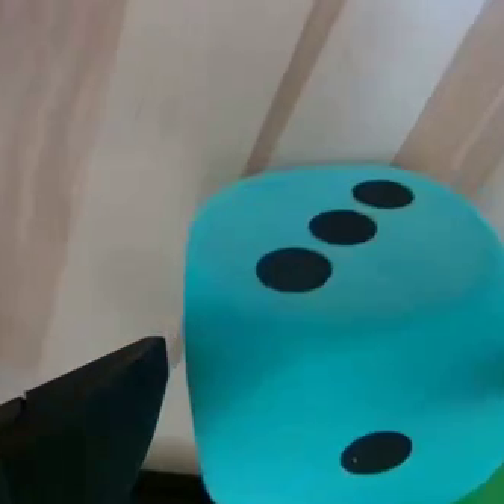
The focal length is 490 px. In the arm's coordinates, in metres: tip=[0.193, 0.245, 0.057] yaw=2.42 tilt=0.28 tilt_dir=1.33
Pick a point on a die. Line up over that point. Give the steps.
Die: pixel (359, 327)
Going straight down, the gripper lands at: (352, 359)
Offset right in the picture ≈ -0.001 m
Offset up in the picture ≈ 0.014 m
Picture right, in the arm's axes = (cos(yaw), sin(yaw)) = (cos(2.42), sin(2.42)) = (-0.751, 0.661)
Picture up, in the arm's axes = (-sin(yaw), cos(yaw)) = (-0.661, -0.751)
Move = offset right * picture right + offset up * picture up = -0.001 * (-0.751, 0.661) + 0.014 * (-0.661, -0.751) = (-0.009, -0.011) m
Target = tip + move = (0.193, 0.245) + (-0.009, -0.011) = (0.184, 0.234) m
Distance to move = sqrt((-0.009)^2 + (-0.011)^2) = 0.014 m
Lined up before moving (within 0.02 m)? 0.014 < 0.02, so yes
